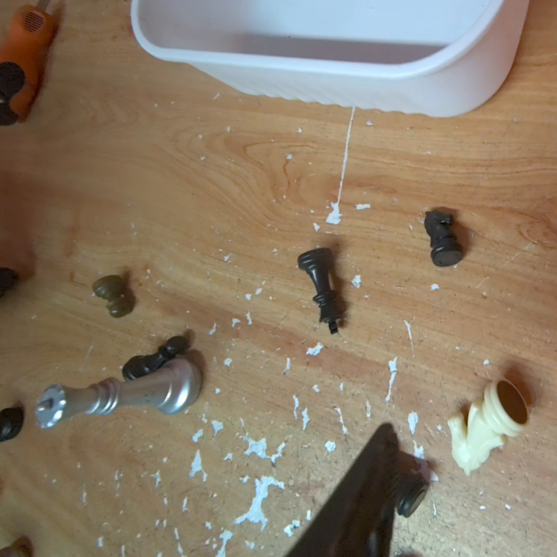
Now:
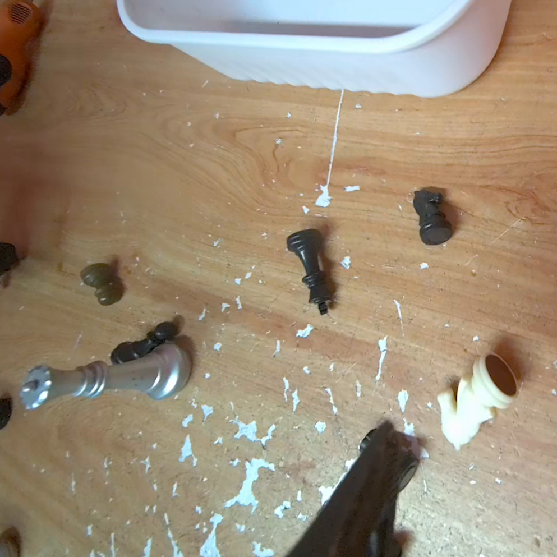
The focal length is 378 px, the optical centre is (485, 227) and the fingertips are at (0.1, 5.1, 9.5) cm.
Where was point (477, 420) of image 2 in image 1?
[488, 446]
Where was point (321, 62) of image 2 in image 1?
[333, 83]
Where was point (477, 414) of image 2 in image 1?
[488, 439]
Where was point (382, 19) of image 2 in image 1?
[396, 37]
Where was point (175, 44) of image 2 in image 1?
[189, 62]
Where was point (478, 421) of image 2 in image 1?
[488, 447]
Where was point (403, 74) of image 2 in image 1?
[416, 96]
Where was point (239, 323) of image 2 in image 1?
[250, 340]
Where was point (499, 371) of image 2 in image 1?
[509, 395]
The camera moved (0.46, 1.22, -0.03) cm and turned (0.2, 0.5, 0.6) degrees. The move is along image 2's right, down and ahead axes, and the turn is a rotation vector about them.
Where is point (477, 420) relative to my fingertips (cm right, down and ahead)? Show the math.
In image 1: (488, 446)
Lens distortion: small, but non-square pixels can throw off triangulation
Depth by eye ≈ 17.8 cm
Right of the camera ≈ -0.4 cm
Down from the camera ≈ 8.5 cm
Offset = (right, down, depth) - fingertips = (-0.4, 8.5, 17.8) - (0.1, 5.1, 9.5) = (-0.5, 3.4, 8.3) cm
Between the fingers? no
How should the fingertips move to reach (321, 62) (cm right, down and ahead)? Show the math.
In image 1: (333, 83)
Lens distortion: small, but non-square pixels can throw off triangulation
Depth by eye ≈ 20.1 cm
Right of the camera ≈ -8.7 cm
Down from the camera ≈ -8.2 cm
Offset = (right, down, depth) - fingertips = (-8.7, -8.2, 20.1) - (0.1, 5.1, 9.5) = (-8.8, -13.3, 10.6) cm
Between the fingers? no
